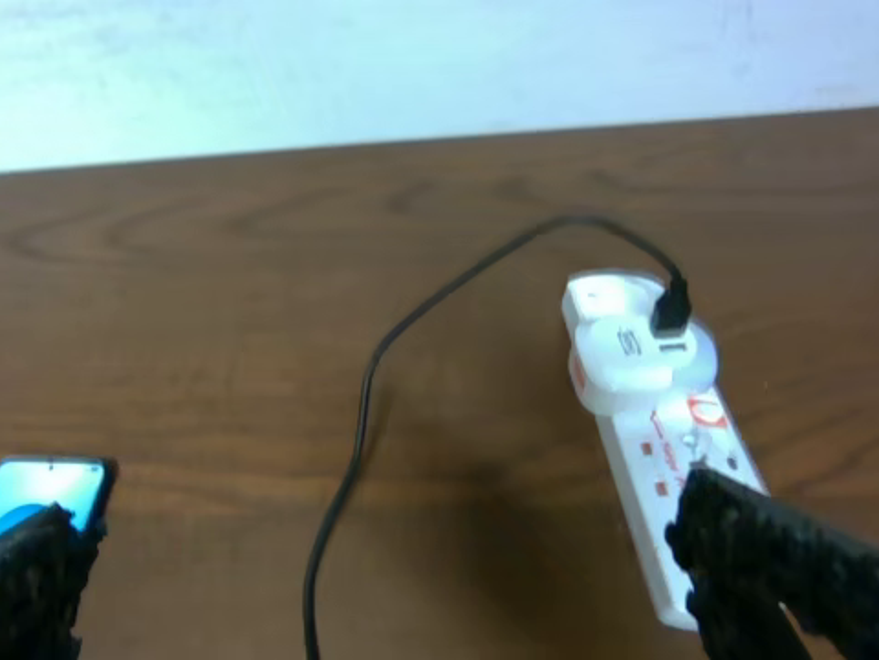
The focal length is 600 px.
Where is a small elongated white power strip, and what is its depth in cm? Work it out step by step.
Location: (643, 374)
Endpoints: (609, 461), (729, 417)
Size in the image = √((729 − 609)² + (461 − 417)²) = 128 px
Actual size ≈ 7.0 cm
Depth = focal length × actual size ÷ size in the image = 600 × 7.0 ÷ 128 = 32.8 cm
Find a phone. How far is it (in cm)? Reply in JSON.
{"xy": [37, 483], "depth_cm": 34.5}
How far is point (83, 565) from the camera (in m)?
0.096
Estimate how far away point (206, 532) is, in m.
0.327
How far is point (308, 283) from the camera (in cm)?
44.3
